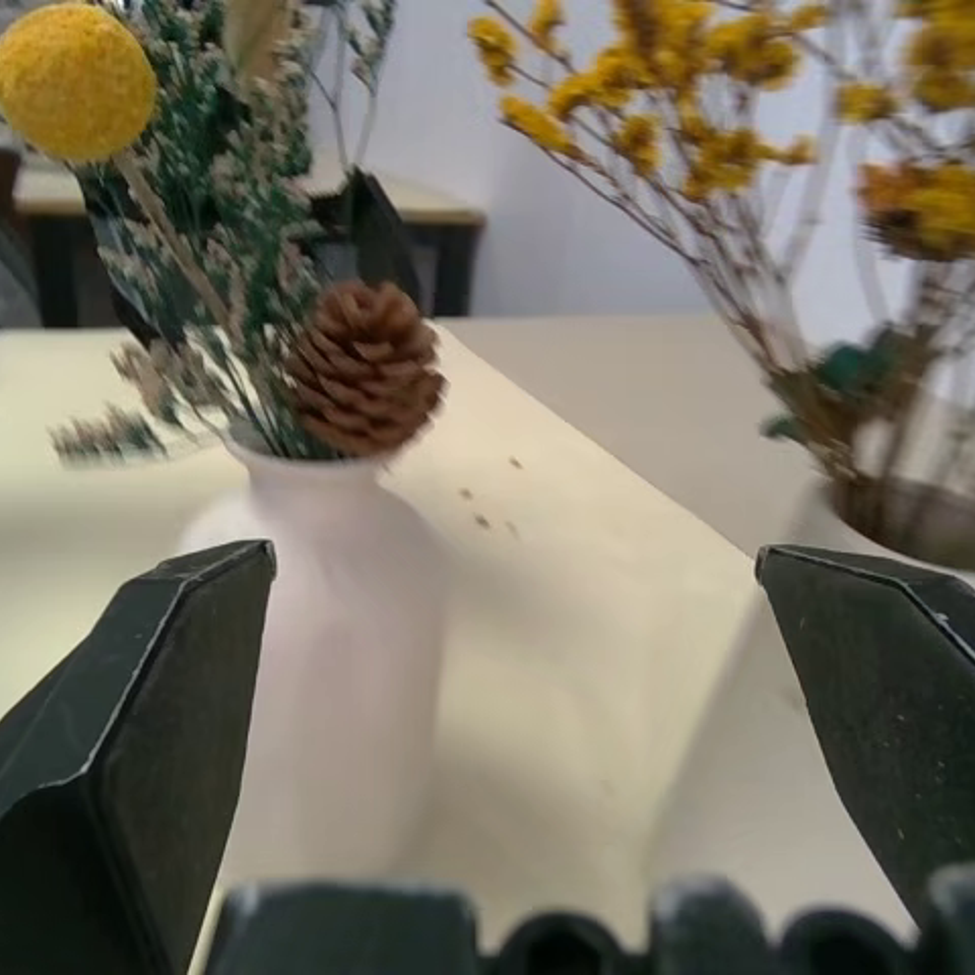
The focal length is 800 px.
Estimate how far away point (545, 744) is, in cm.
31.9
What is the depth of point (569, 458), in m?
0.58
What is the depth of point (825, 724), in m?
0.09
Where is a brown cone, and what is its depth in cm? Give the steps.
Location: (360, 366)
Opposite edges: (327, 442), (409, 299)
Span in the image = sqrt((409 - 327)^2 + (442 - 299)^2) = 165 px
Actual span: about 3.9 cm
Distance from the camera = focal length * actual span / span in the image = 800 * 3.9 / 165 = 18.9 cm
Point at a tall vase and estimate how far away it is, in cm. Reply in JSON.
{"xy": [360, 590], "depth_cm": 20.5}
